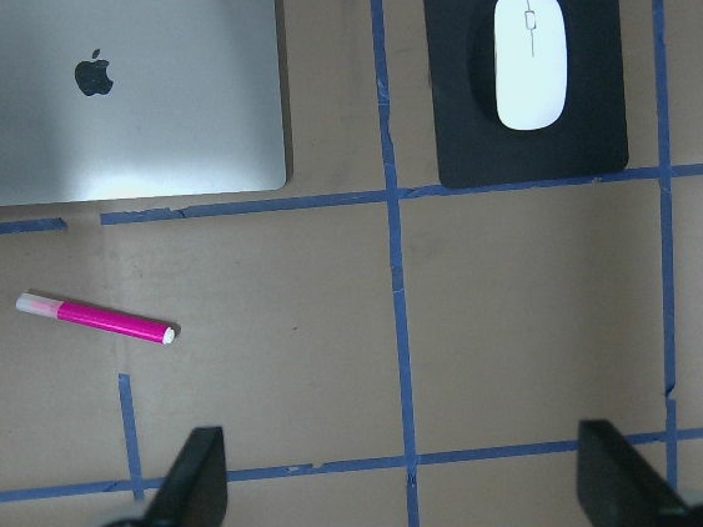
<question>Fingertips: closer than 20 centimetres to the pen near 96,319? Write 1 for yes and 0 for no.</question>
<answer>0</answer>
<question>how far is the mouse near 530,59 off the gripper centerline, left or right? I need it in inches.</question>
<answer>Looks like 5.1 inches to the right.</answer>
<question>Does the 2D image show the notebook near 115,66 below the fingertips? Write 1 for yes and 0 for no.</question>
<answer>0.</answer>
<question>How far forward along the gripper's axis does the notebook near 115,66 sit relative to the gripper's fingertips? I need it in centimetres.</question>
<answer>The notebook near 115,66 is 33.7 centimetres ahead.</answer>
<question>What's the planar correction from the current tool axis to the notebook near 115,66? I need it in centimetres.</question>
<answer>Shift 21.0 centimetres to the left and 15.4 centimetres up.</answer>
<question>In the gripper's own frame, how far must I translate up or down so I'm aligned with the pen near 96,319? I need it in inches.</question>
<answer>The up/down offset of the pen near 96,319 from the tool axis, in the tool frame, is 2.3 inches down.</answer>
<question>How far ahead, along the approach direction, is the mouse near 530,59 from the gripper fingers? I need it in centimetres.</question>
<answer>It's 32.8 centimetres.</answer>
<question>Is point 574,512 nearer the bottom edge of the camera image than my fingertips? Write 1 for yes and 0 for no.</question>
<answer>1.</answer>
